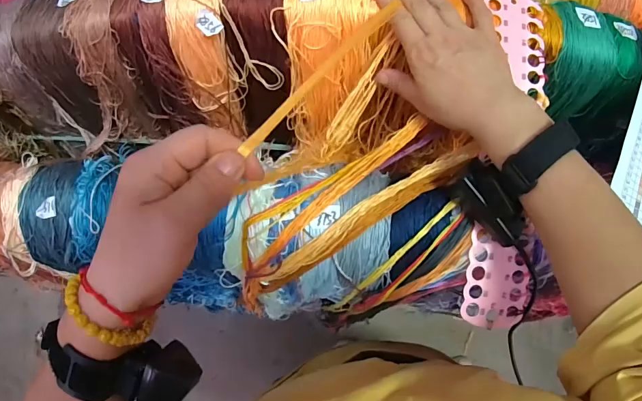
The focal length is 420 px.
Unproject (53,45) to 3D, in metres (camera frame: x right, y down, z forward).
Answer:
(-0.262, -0.159, 0.336)

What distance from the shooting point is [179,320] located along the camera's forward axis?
1348mm

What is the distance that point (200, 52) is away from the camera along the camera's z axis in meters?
0.36

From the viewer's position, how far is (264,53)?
1.182ft

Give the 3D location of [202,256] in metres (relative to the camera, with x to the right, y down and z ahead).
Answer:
(-0.102, 0.048, 0.352)

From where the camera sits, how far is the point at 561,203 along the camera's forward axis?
0.24 metres

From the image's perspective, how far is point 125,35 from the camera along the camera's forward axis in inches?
13.54

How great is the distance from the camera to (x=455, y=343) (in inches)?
54.20

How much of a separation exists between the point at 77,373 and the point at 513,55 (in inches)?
16.14

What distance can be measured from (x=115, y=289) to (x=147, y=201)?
0.166 ft

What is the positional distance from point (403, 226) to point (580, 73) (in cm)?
24.7

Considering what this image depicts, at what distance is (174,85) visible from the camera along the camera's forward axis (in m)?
0.40

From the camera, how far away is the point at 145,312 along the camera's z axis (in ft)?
0.76

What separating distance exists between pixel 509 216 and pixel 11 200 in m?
0.43

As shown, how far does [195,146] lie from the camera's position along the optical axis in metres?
0.21

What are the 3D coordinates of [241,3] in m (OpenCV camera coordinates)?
(-0.065, -0.167, 0.325)
